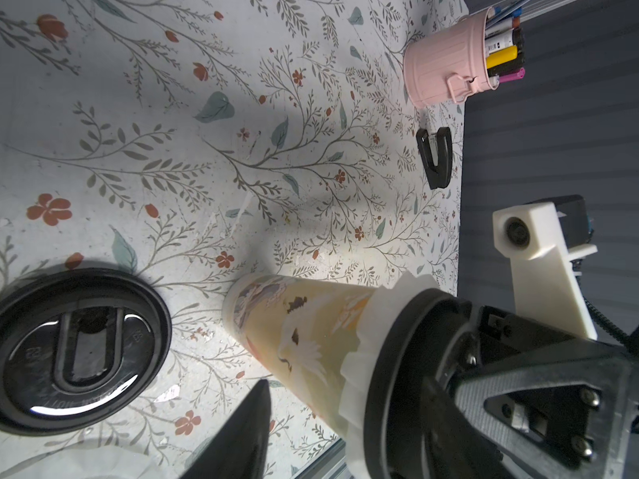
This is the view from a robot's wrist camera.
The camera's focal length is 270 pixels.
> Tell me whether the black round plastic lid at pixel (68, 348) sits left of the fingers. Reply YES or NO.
YES
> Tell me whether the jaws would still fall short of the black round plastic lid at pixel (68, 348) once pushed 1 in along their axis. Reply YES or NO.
YES
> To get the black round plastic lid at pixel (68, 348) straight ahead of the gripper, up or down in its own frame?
down
